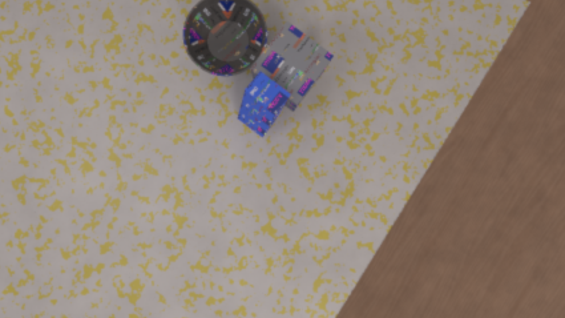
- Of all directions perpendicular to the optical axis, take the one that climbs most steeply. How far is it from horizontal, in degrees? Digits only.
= 1
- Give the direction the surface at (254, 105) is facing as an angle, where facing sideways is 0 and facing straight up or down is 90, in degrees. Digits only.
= 12
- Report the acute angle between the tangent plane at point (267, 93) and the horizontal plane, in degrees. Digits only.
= 12
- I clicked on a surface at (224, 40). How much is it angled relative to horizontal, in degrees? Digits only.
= 0
